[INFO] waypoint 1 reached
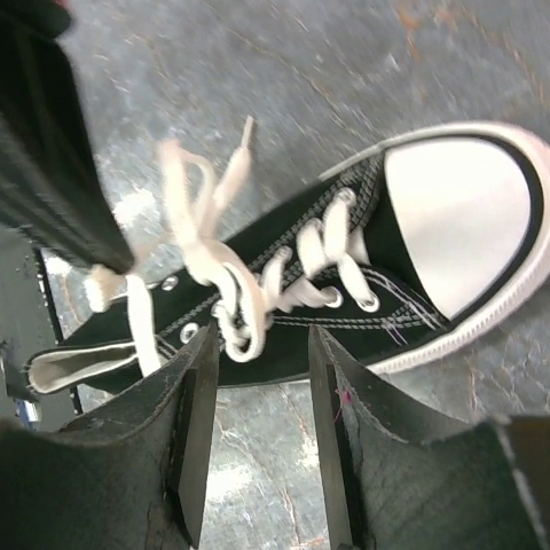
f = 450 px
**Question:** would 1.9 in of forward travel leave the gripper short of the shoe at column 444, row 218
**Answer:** No.

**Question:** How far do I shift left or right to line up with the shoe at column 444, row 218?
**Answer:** From here, 2.5 in to the right.

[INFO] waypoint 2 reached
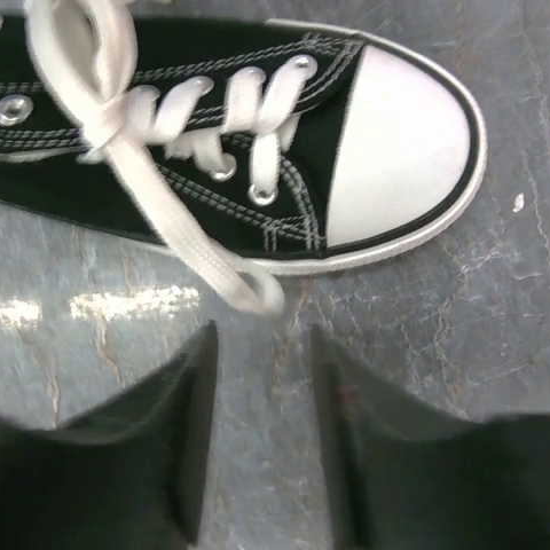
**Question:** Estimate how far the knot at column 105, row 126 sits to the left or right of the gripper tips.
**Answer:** 1.6 in to the left or so.

